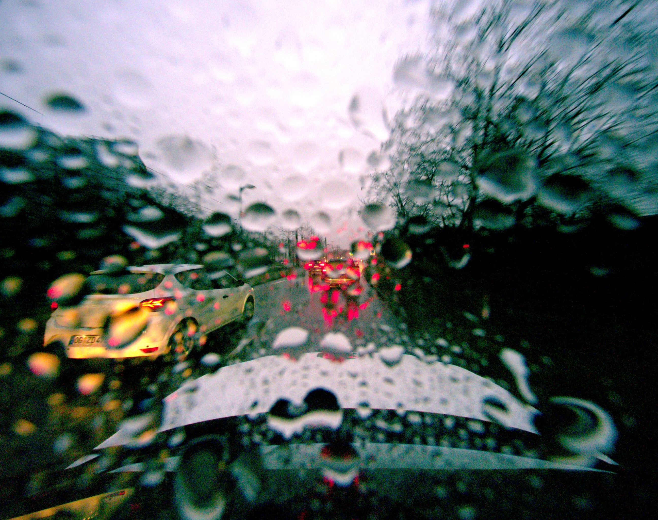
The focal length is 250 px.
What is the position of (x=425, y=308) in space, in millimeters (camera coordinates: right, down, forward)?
(2535, 1365, 6762)

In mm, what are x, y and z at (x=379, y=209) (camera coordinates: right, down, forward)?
(3691, -3972, 20003)

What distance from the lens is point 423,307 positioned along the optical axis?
22.3 feet

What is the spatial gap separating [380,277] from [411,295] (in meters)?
10.4

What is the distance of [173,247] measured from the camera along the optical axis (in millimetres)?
41791

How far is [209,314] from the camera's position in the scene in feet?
14.6

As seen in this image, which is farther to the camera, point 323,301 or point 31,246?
point 31,246

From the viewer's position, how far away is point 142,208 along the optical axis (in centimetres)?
2071

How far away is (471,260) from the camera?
1058cm

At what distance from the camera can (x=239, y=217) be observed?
41.1 metres

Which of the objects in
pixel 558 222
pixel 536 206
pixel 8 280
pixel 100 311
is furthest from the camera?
pixel 8 280

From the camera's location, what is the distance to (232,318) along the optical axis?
5314 mm

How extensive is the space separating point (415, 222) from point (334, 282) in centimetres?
1314

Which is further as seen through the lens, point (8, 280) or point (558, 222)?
point (8, 280)

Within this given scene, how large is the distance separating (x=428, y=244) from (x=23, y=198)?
36649 millimetres

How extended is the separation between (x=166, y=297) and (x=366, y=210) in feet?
67.8

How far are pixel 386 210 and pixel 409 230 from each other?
272 cm

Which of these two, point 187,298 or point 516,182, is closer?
point 187,298

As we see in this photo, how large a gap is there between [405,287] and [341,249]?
3475 millimetres

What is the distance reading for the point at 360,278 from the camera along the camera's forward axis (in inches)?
435

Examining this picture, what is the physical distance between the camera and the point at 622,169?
6.87m

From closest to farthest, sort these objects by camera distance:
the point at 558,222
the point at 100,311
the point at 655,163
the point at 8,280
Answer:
the point at 100,311
the point at 655,163
the point at 558,222
the point at 8,280

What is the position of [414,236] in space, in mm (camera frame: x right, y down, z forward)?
(8795, -2372, 26839)
